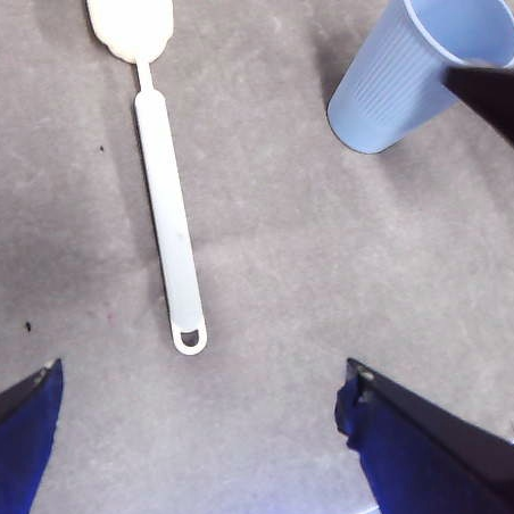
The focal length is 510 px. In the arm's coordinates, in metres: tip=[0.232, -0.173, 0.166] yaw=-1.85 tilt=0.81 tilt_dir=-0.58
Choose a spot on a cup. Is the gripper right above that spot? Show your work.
Cup: pixel (411, 67)
Where the gripper would land: (116, 440)
Error right in the picture ≈ 0.149 m
Error up in the picture ≈ 0.205 m
Picture right, in the arm's axes = (cos(yaw), sin(yaw)) = (cos(-1.85), sin(-1.85)) = (-0.276, -0.961)
Picture up, in the arm's axes = (-sin(yaw), cos(yaw)) = (0.961, -0.276)
Move = error right × picture right + error up × picture up = 0.149 × (-0.276, -0.961) + 0.205 × (0.961, -0.276) = (0.156, -0.200) m
Target = tip + move = (0.232, -0.173) + (0.156, -0.200) = (0.388, -0.373) m
Distance to move = √(0.156² + (-0.200)²) = 0.254 m
Lined up (within 0.02 m)? 0.254 ≥ 0.02, so no
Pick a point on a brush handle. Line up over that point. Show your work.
Brush handle: pixel (171, 215)
Where the gripper would land: (116, 440)
Error right in the picture ≈ 0.022 m
Error up in the picture ≈ 0.126 m
Picture right, in the arm's axes = (cos(yaw), sin(yaw)) = (cos(-1.85), sin(-1.85)) = (-0.276, -0.961)
Picture up, in the arm's axes = (-sin(yaw), cos(yaw)) = (0.961, -0.276)
Move = error right × picture right + error up × picture up = 0.022 × (-0.276, -0.961) + 0.126 × (0.961, -0.276) = (0.115, -0.056) m
Target = tip + move = (0.232, -0.173) + (0.115, -0.056) = (0.347, -0.229) m
Distance to move = √(0.115² + (-0.056)²) = 0.128 m
Already lined up (within 0.02 m)? 0.128 ≥ 0.02, so no
